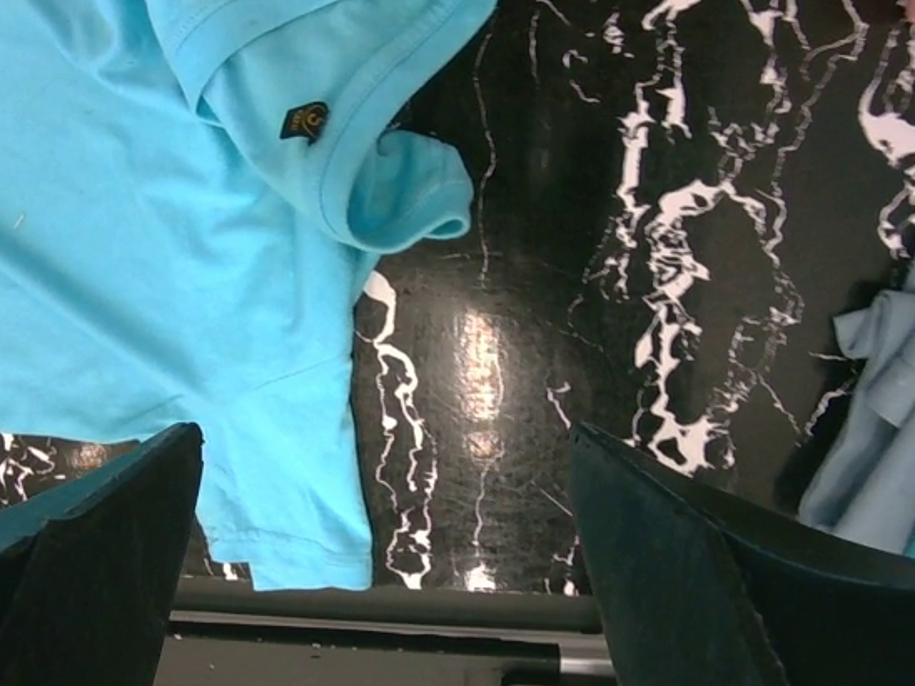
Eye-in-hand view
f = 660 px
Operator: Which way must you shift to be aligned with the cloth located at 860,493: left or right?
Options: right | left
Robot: right
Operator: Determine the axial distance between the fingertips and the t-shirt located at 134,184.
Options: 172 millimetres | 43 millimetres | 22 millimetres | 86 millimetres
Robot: 172 millimetres
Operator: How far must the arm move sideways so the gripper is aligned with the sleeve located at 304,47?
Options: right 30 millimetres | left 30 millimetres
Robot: left 30 millimetres
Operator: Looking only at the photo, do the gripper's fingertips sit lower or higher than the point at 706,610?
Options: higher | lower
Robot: higher
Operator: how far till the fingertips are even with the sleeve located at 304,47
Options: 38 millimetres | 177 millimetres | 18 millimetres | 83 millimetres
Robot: 177 millimetres
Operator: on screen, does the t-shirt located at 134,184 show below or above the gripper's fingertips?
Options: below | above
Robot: above
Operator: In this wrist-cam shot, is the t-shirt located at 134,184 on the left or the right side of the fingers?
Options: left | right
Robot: left
